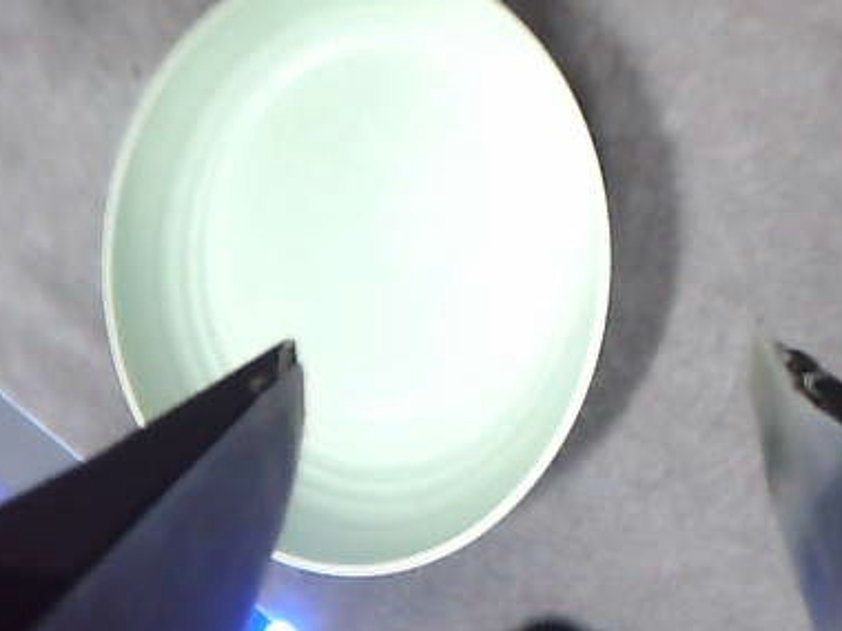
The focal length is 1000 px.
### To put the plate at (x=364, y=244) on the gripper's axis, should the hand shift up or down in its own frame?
Down

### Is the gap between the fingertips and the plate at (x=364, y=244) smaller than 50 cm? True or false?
True

